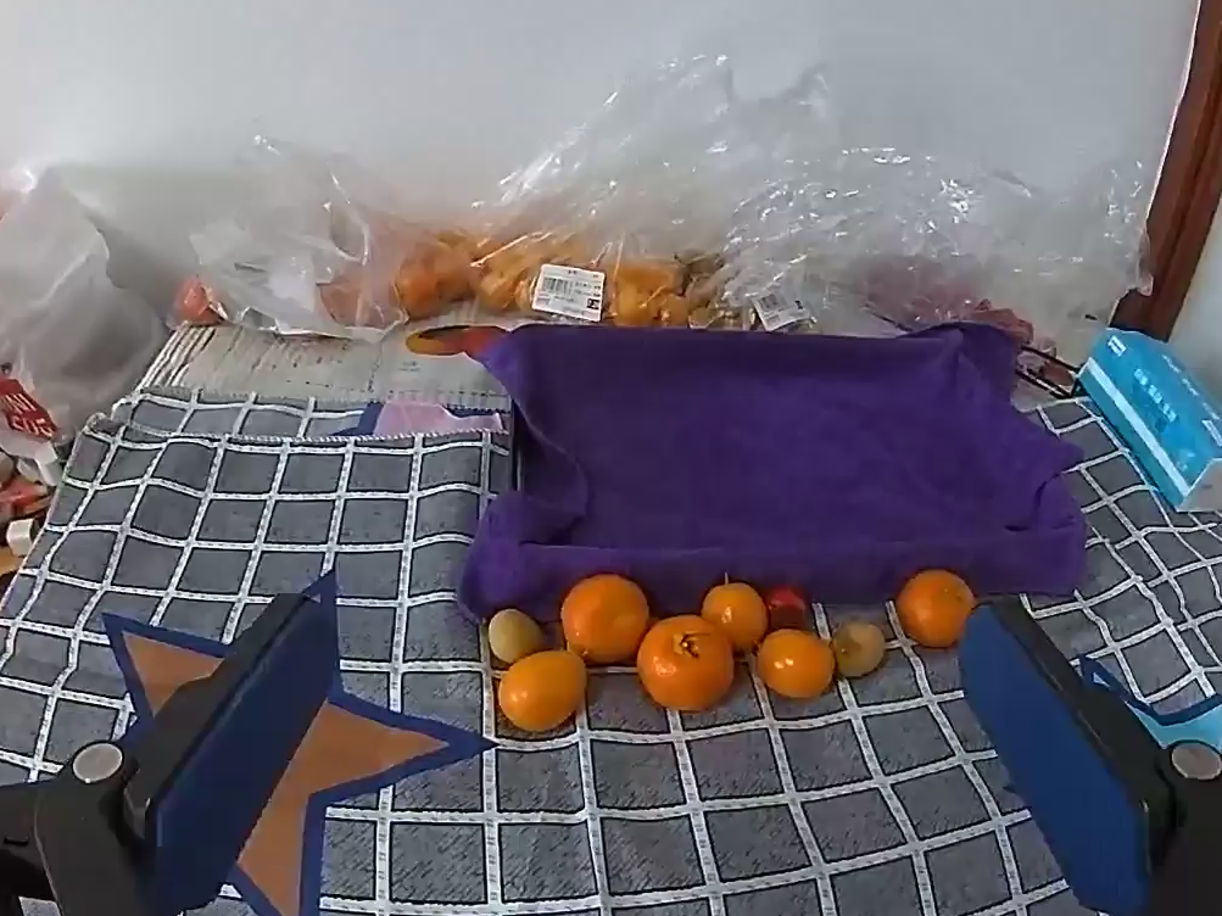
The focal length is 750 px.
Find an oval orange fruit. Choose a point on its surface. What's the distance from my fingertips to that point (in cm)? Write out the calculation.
Where the fingertips would meet: at (648, 582), depth ≈ 13.1 cm
Oval orange fruit: at (685, 659), depth ≈ 29.8 cm
Ahead = object depth − fingertip depth = 29.8 − 13.1 = 16.7 cm
Right of the fingertips ≈ 1.5 cm
Down from the fingertips ≈ 7.9 cm
Straight-line distance = √(ahead² + right² + down²) = √(16.7² + 1.5² + 7.9²) = 18.5 cm
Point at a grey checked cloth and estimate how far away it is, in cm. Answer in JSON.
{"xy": [827, 912], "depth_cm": 22.8}
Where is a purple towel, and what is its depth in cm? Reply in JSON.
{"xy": [678, 462], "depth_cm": 44.7}
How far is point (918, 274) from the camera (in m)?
0.543
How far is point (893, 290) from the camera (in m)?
0.556
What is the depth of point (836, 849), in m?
0.251
